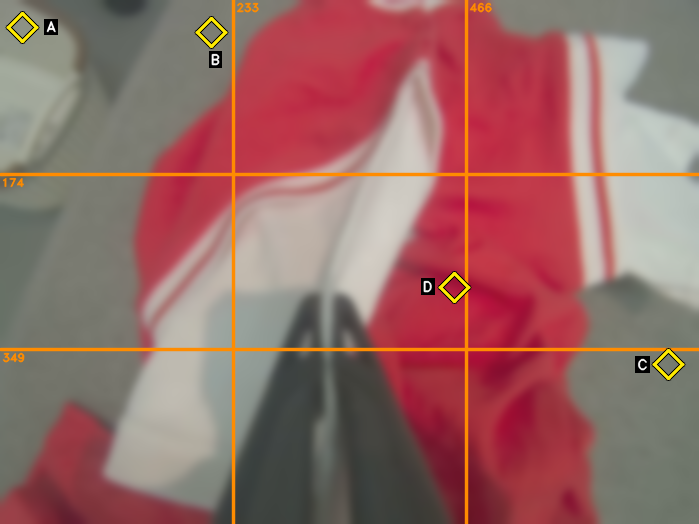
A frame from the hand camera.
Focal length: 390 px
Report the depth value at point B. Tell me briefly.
Close to 21.2cm.

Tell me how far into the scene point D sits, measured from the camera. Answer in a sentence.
The depth is 17.4cm.

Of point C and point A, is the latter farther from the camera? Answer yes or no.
yes

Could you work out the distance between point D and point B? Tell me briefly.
Estimated: 18.6cm.

